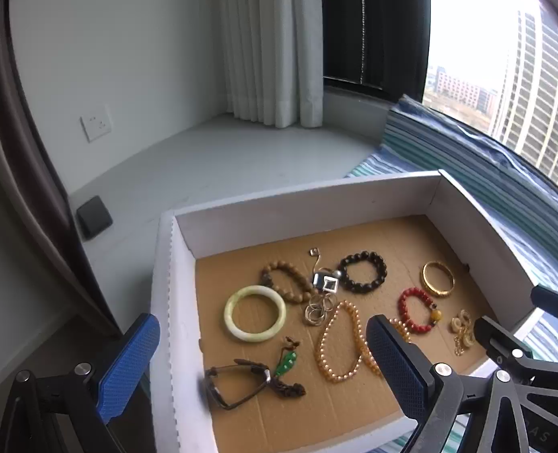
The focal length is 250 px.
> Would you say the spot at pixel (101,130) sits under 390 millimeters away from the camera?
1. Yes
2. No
2. No
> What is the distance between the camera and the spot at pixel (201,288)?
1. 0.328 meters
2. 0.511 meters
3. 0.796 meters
1. 0.328 meters
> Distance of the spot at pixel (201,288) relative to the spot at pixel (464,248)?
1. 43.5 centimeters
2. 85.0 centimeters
1. 43.5 centimeters
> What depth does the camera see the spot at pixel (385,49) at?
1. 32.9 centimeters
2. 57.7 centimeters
2. 57.7 centimeters
